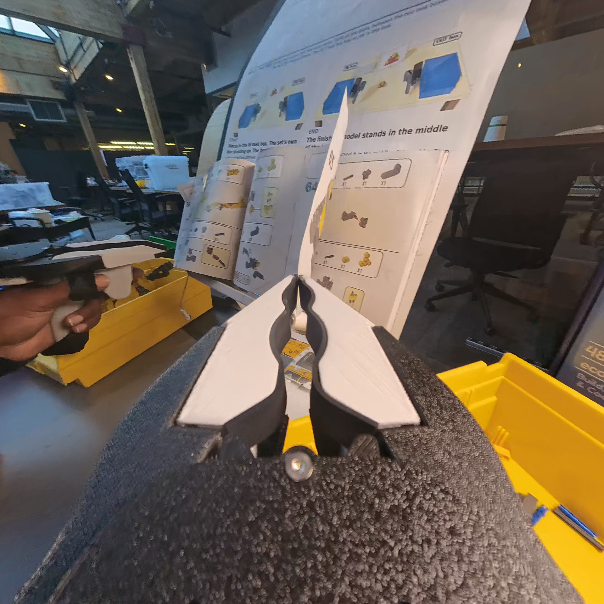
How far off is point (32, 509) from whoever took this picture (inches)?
9.5in.
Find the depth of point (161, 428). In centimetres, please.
6.2cm.
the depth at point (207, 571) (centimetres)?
3.9cm.
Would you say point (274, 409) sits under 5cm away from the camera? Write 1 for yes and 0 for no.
0
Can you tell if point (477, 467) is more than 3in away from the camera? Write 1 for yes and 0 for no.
0
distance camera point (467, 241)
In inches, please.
68.5in.
